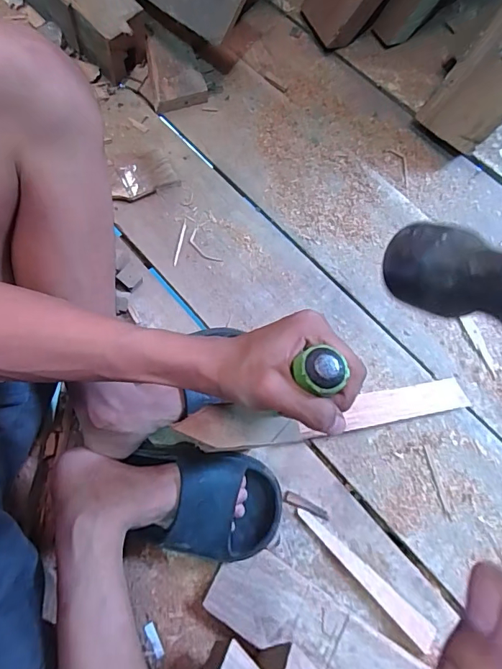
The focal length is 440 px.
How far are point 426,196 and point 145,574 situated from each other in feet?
2.171

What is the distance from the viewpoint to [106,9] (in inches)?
21.68

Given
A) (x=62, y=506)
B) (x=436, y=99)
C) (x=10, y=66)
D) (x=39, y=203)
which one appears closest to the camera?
(x=10, y=66)

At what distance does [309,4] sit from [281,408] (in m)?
0.746

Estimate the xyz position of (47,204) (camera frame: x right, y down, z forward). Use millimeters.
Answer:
(-155, -99, 299)

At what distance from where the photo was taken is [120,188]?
2.066ft

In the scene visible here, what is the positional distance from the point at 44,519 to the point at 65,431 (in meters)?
0.101

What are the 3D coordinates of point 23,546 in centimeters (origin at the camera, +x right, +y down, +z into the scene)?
(-23.1, 20.2, 46.3)

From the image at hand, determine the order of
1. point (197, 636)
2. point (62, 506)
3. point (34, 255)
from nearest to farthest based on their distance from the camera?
point (34, 255), point (62, 506), point (197, 636)

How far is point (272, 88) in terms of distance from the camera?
69.8 cm

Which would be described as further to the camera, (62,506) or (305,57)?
(305,57)

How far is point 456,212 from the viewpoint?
0.710 metres

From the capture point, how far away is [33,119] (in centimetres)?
24.5

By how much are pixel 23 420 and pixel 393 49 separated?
815 mm

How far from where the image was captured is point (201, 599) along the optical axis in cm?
59.9

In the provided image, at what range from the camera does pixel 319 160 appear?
0.684 m

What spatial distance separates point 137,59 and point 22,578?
2.402 ft

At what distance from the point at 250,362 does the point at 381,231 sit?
465 mm

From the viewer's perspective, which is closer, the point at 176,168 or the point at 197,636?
the point at 197,636

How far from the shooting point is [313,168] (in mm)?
683

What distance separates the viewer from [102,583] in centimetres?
46.0

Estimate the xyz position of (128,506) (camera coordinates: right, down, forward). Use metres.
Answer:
(-0.133, 0.169, 0.494)

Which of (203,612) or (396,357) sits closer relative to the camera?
(203,612)
